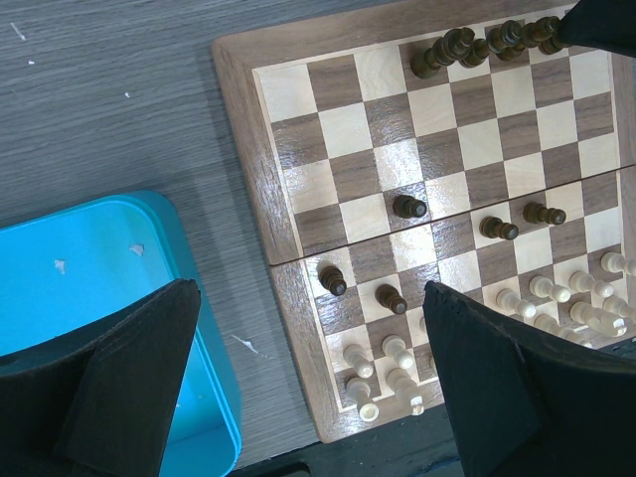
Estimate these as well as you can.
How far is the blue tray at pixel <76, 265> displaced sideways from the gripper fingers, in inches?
Approximately 6.2 in to the left.
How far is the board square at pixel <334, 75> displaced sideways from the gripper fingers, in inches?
Approximately 0.6 in to the right.
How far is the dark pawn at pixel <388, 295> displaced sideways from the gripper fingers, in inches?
Approximately 2.0 in to the right.
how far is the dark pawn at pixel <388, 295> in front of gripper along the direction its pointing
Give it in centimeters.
Around 6.1 cm to go.
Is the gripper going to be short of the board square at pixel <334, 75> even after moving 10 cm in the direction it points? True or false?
true
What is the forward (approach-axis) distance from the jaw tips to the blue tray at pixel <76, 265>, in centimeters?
It's 7.0 cm.
